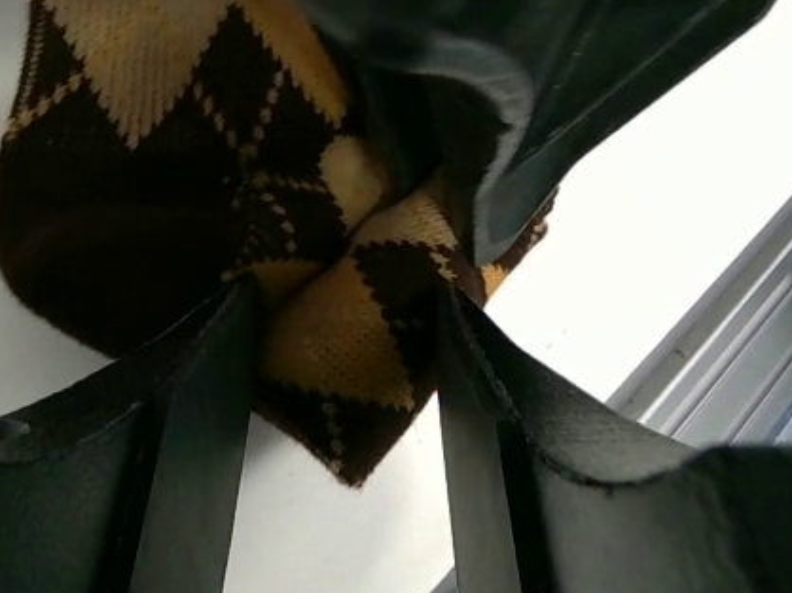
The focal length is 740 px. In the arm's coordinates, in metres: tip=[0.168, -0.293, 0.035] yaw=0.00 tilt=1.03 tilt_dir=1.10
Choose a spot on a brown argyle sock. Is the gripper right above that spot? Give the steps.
Brown argyle sock: pixel (186, 150)
Where the gripper would land: (346, 299)
Offset right in the picture ~ -0.029 m
Offset up in the picture ~ 0.029 m
Picture right, in the arm's axes = (cos(yaw), sin(yaw)) = (cos(0.00), sin(0.00)) = (1.000, 0.000)
Picture up, in the arm's axes = (-sin(yaw), cos(yaw)) = (0.000, 1.000)
Move = offset right * picture right + offset up * picture up = -0.029 * (1.000, 0.000) + 0.029 * (0.000, 1.000) = (-0.029, 0.029) m
Target = tip + move = (0.168, -0.293) + (-0.029, 0.029) = (0.139, -0.264) m
Length of the move = sqrt((-0.029)**2 + 0.029**2) = 0.041 m
Lined up (within 0.02 m)? 0.041 >= 0.02, so no
